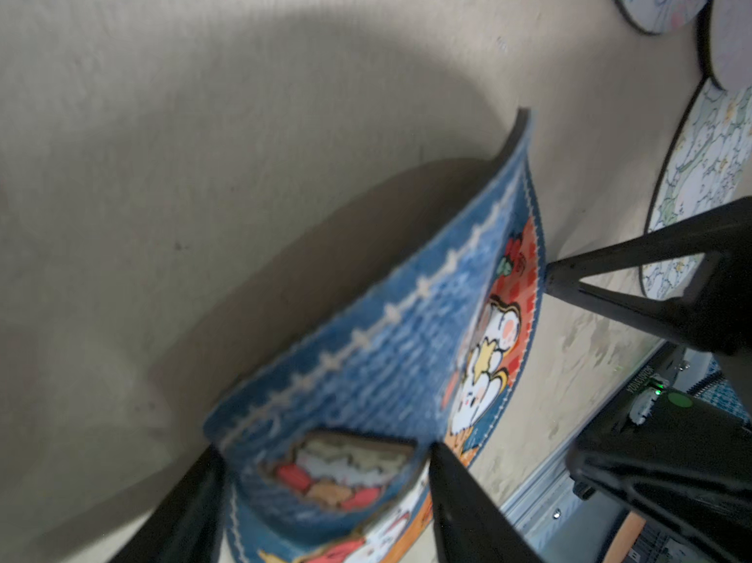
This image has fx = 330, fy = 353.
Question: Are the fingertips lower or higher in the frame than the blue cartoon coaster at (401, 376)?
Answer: In the frame, the fingertips appear lower than the blue cartoon coaster at (401, 376).

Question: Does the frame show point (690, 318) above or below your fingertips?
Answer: In the frame, point (690, 318) is above the fingertips.

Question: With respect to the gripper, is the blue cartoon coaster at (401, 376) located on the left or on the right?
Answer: The blue cartoon coaster at (401, 376)? right.

